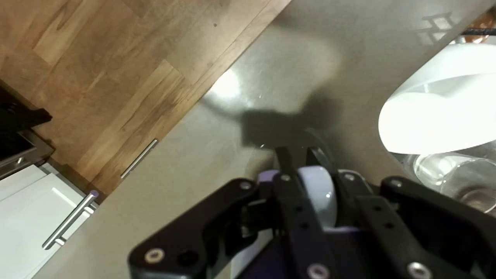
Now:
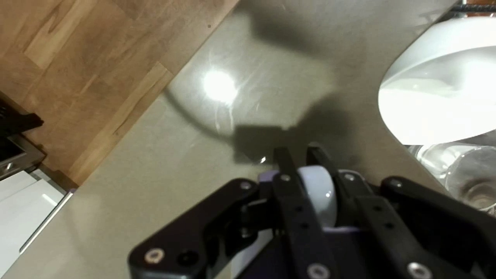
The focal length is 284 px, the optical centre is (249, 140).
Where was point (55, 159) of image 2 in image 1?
[63, 153]
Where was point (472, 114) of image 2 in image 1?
[467, 128]
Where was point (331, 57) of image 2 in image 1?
[336, 87]
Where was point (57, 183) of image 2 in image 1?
[65, 176]
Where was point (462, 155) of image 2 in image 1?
[458, 165]
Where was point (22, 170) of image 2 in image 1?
[32, 164]
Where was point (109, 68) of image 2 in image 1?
[117, 66]
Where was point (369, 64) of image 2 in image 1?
[370, 94]
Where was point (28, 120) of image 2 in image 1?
[37, 115]
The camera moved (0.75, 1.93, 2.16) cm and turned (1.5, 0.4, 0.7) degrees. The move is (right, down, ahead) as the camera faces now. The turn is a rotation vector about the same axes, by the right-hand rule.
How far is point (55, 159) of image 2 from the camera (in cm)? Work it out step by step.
Match in image 1: (63, 153)
Lens distortion: small
Corrected for the turn = (63, 153) rotated by (-1.5, -0.4, -0.7) degrees = (60, 163)
Shift in x = 60 - 55 = 5 px, too small to triangulate
Depth ~ 121.6 cm
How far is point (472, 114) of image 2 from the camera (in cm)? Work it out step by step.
Match in image 1: (467, 128)
Lens distortion: small
Corrected for the turn = (467, 128) rotated by (-1.5, -0.4, -0.7) degrees = (464, 133)
Shift in y = 133 - 114 = 19 px
Pixels from centre = 133 - 140 = -7 px
Depth = (focal length * move down - pixels from centre * move ahead) / shift = (284 * 1.93 - (-7) * 2.16) / 19 = (548.12 - (-15.12)) / 19 = 563.24 / 19 = 29.6 cm
